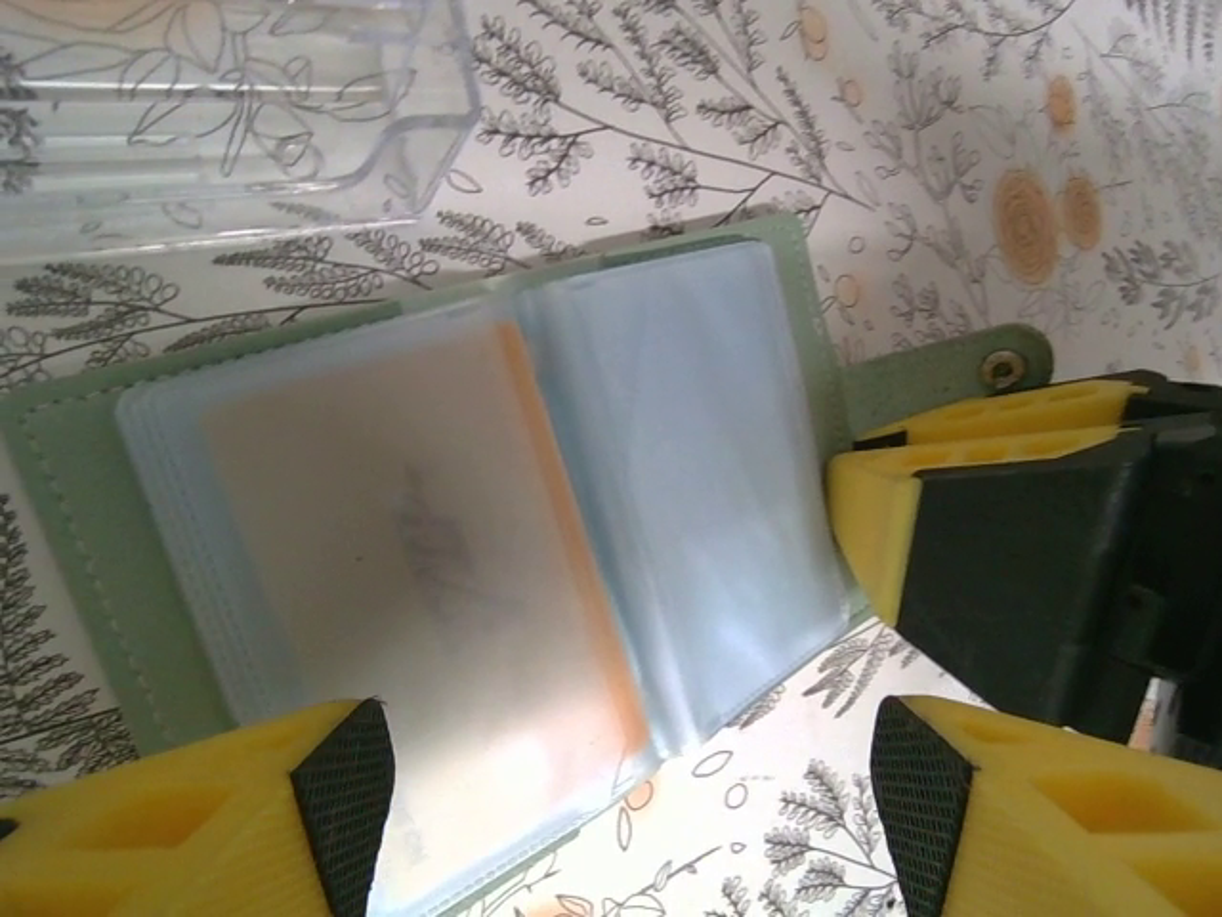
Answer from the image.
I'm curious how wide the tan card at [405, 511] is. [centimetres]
approx. 5.3 centimeters

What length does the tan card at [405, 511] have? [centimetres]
approx. 8.8 centimeters

